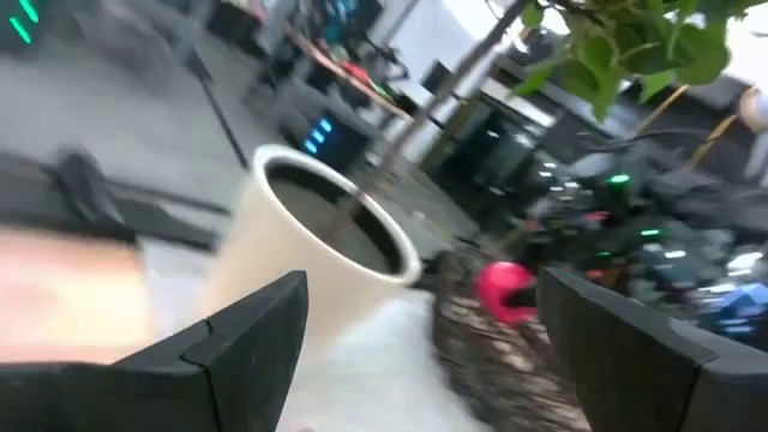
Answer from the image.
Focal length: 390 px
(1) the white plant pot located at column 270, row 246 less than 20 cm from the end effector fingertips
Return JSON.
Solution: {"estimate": true}
